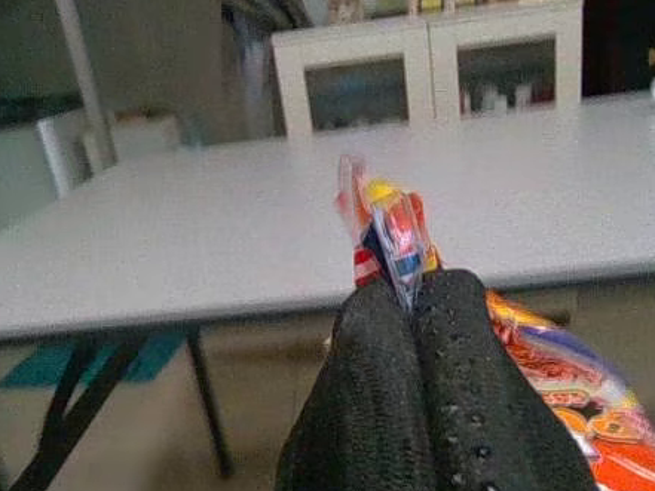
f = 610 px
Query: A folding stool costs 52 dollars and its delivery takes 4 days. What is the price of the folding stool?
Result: 52 dollars
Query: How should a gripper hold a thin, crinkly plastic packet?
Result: Gently, so it doesn't tear or get crushed.
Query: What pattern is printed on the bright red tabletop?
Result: The tabletop is white, not red.
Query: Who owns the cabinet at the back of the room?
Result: Can't tell from the photo.
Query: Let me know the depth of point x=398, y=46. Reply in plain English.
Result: Close to 127.4 cm.
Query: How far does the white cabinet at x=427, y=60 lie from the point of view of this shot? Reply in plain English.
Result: The white cabinet at x=427, y=60 sits about 128.2 cm away.
